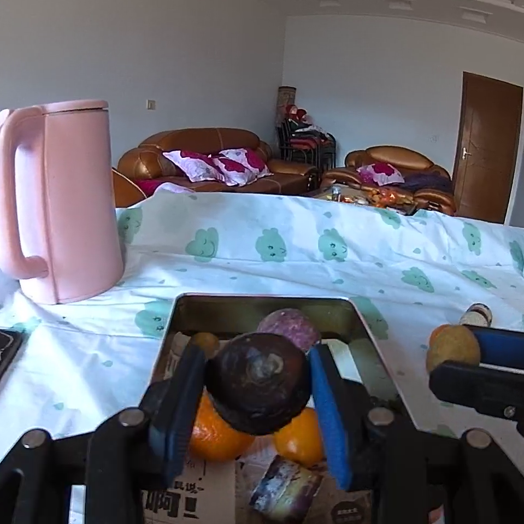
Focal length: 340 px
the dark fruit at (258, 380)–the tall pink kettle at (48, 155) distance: 0.295 m
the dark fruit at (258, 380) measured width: 0.036 m
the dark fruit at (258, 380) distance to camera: 0.107 m
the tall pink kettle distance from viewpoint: 0.265 m
